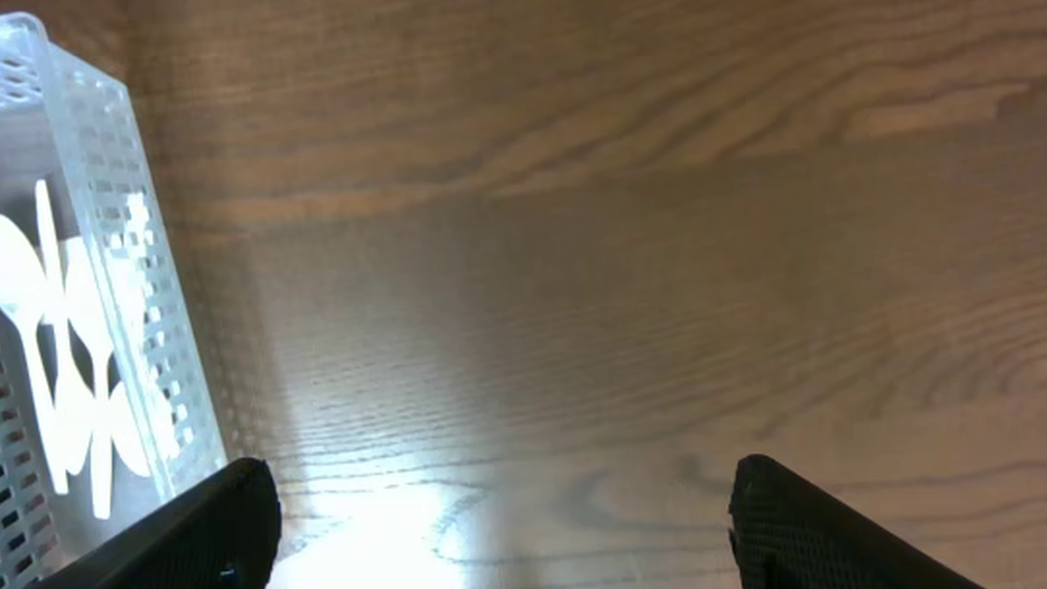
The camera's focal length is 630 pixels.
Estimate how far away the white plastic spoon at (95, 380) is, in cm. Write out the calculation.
Physical span ≈ 14.9 cm
Edge pixels: (79, 244), (110, 493)
Apparent span = √((110 − 79)² + (493 − 244)²) = 251 px
Distance = focal length × physical span ÷ apparent span = 630 × 14.9 ÷ 251 = 37.4 cm
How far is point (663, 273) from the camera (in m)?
0.385
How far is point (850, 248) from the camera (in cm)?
38.9
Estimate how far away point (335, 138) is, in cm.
36.7
